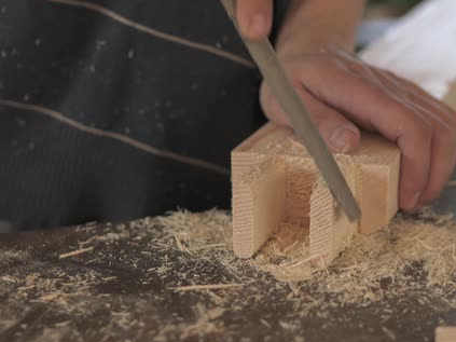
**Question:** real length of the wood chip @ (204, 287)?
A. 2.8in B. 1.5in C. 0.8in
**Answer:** B. 1.5in

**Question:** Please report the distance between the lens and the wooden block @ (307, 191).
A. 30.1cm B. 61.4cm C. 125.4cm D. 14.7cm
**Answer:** B. 61.4cm

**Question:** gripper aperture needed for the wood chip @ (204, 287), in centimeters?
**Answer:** 0.3cm

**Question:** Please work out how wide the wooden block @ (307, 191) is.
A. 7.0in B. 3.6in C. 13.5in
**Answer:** B. 3.6in

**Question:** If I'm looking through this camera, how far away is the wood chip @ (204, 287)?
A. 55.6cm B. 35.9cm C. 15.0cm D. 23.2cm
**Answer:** A. 55.6cm

